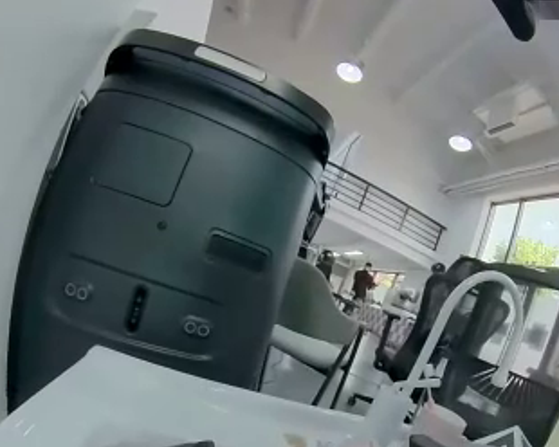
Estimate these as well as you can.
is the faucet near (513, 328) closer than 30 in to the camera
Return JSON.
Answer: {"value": true}
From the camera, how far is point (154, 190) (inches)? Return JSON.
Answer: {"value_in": 19.1}
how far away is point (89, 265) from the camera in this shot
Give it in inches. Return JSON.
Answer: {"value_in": 17.5}
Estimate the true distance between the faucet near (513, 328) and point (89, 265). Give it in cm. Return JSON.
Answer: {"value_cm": 76.1}
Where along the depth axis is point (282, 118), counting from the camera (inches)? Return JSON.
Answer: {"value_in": 21.6}
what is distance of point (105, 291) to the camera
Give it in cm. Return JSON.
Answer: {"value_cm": 44.4}
